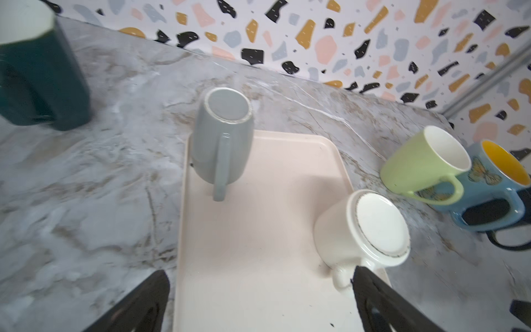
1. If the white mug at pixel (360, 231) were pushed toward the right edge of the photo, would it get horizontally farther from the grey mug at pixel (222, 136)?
yes
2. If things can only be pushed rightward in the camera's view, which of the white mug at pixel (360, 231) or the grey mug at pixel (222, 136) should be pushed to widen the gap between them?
the white mug
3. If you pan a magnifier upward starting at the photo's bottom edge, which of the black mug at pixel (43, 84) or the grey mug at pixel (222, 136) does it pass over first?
the grey mug
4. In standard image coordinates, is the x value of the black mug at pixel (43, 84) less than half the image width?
yes
